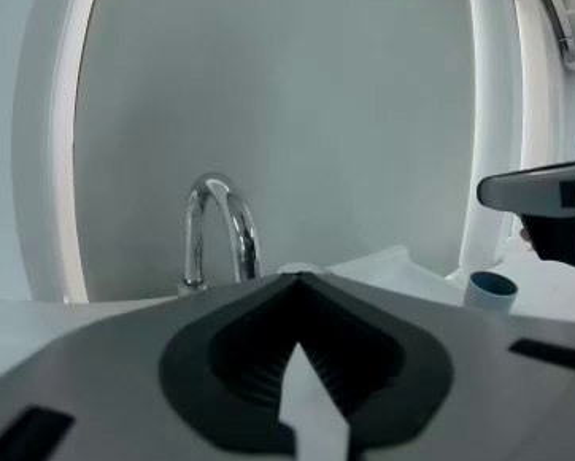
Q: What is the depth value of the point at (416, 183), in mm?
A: 773 mm
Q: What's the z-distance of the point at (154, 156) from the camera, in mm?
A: 394 mm
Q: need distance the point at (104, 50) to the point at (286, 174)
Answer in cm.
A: 44.6 cm
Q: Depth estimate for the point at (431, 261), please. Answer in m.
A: 0.985 m
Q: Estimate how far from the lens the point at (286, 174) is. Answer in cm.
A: 52.7 cm
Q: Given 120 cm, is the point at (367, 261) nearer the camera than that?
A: yes
